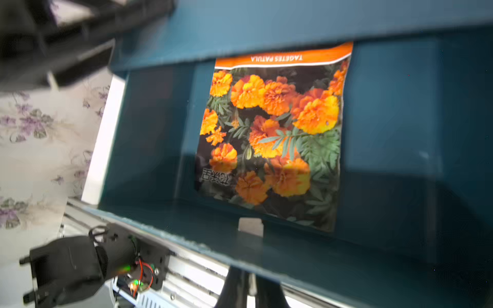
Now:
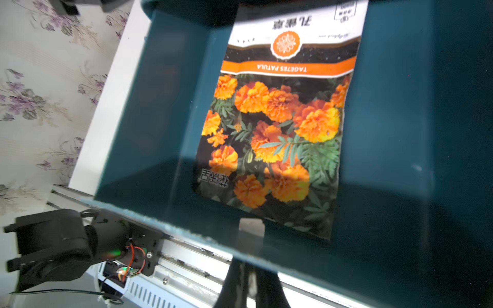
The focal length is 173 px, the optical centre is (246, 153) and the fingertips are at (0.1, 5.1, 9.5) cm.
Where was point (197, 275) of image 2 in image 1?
[202, 292]
